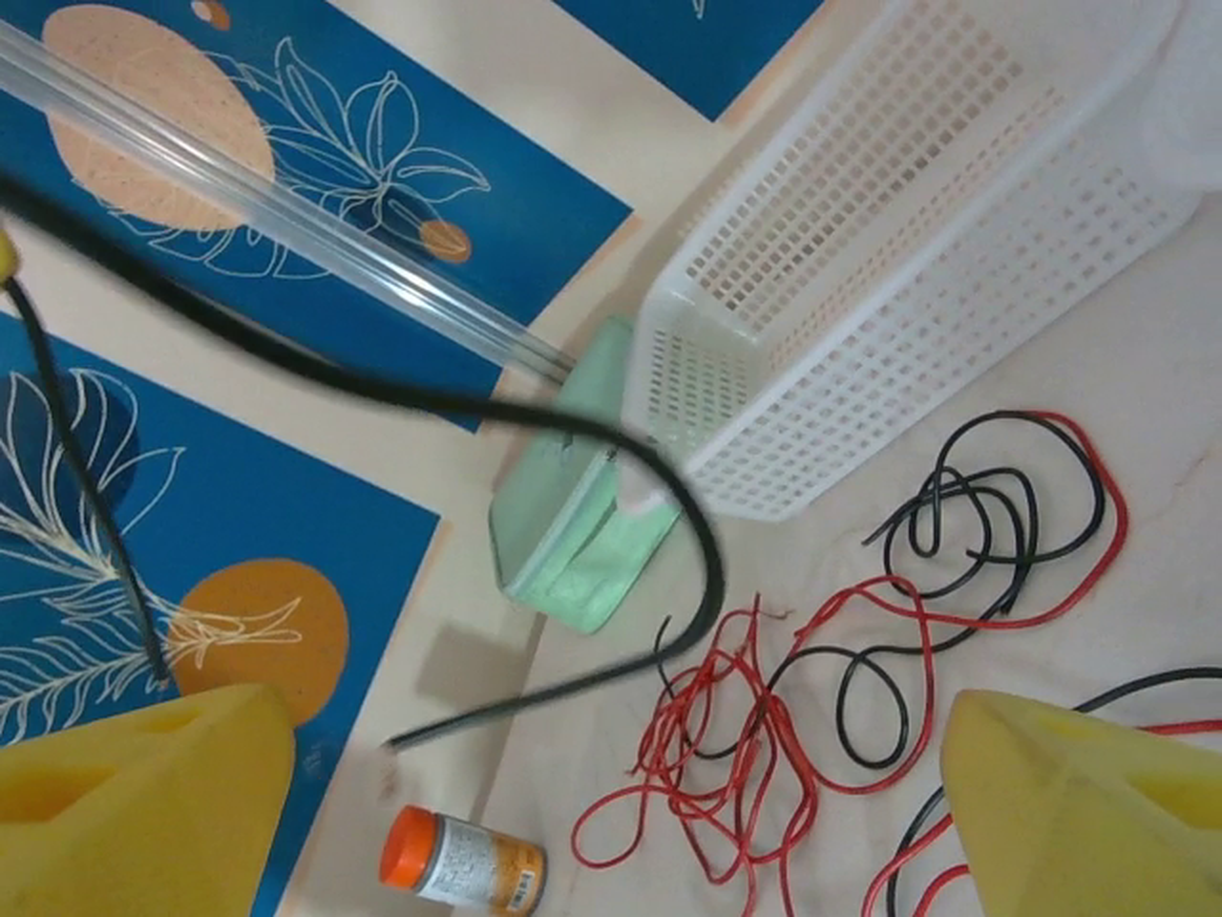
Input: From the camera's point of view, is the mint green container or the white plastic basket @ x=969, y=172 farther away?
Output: The mint green container
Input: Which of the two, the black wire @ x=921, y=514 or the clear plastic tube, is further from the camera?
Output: The clear plastic tube
